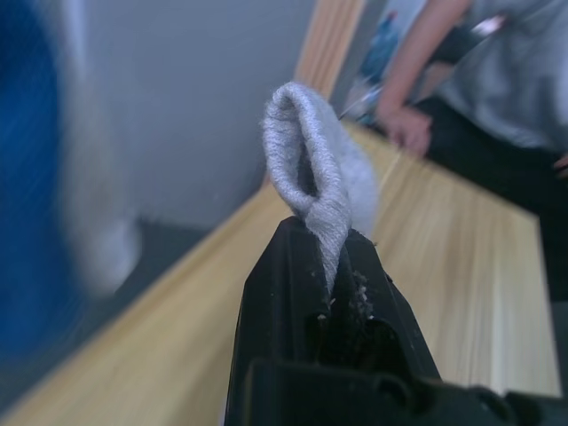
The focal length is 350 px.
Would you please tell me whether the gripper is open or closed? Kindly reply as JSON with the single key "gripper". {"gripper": "closed"}
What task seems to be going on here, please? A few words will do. Picking up a piece of fabric
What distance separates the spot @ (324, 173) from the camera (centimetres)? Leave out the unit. 7.9
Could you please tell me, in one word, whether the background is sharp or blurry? Blurry
